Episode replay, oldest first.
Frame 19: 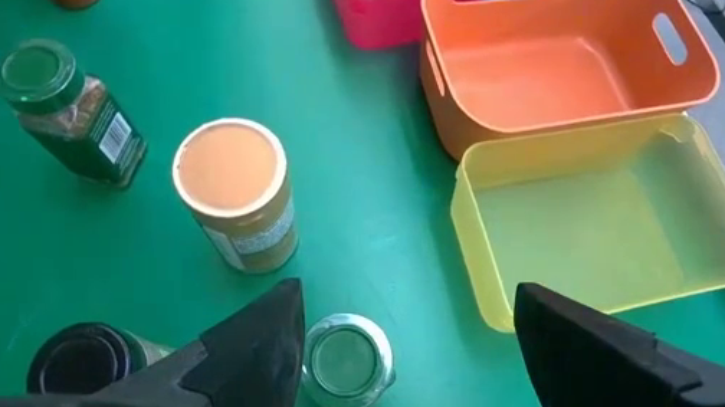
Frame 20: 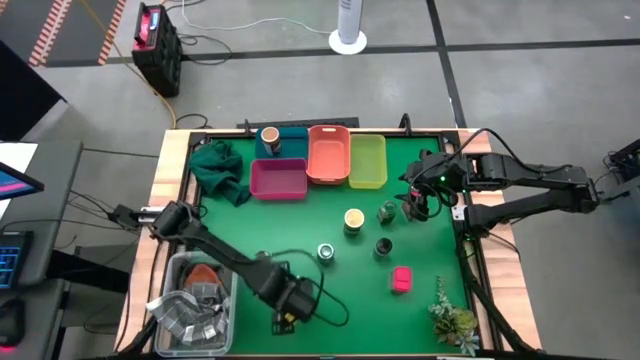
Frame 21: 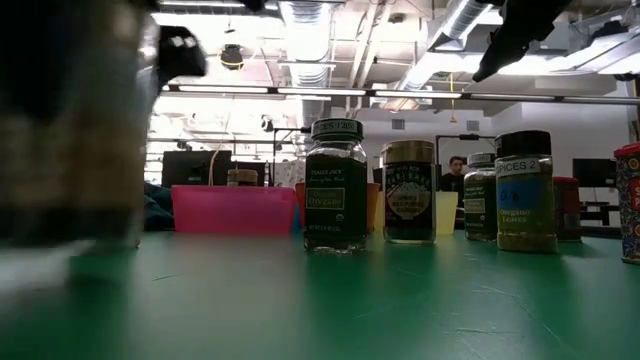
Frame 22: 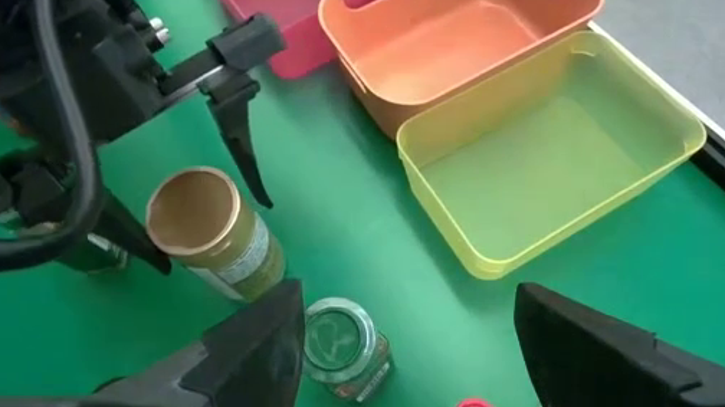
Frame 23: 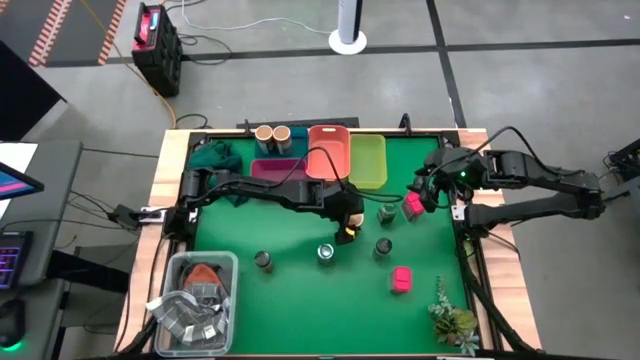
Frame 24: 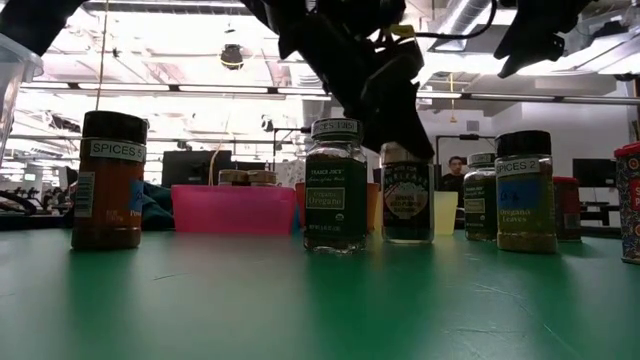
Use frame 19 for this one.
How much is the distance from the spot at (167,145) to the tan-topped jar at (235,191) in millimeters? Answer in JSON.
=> {"value_mm": 164}
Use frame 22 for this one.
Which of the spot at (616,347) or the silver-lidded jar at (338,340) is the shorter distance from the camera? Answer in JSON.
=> {"value": "spot at (616,347)"}
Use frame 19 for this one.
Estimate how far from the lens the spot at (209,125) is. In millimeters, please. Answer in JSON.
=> {"value_mm": 252}
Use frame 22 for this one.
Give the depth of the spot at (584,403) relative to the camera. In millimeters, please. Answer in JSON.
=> {"value_mm": 80}
